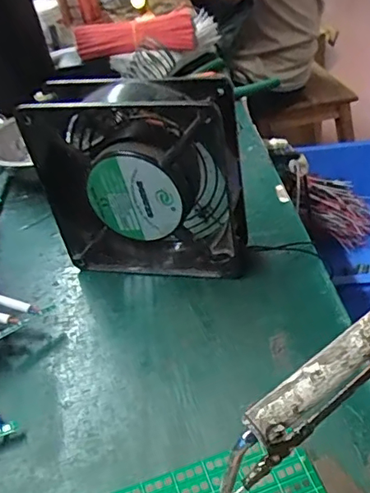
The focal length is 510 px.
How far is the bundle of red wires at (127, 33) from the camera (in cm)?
62.7
